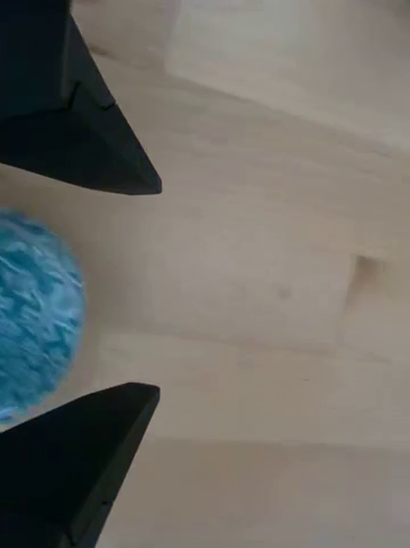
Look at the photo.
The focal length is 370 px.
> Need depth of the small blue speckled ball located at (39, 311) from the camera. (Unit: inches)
about 4.1 inches
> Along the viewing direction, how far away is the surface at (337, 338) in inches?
about 6.7 inches
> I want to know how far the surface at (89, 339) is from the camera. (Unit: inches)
about 5.7 inches
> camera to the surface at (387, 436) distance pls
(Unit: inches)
about 7.6 inches
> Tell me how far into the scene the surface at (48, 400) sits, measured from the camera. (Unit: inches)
about 5.8 inches
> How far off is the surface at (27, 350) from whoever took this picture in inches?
about 4.1 inches
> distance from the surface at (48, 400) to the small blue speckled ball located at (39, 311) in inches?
about 2.4 inches
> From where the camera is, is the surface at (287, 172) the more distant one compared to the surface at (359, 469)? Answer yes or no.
no
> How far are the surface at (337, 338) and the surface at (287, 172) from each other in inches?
about 3.1 inches
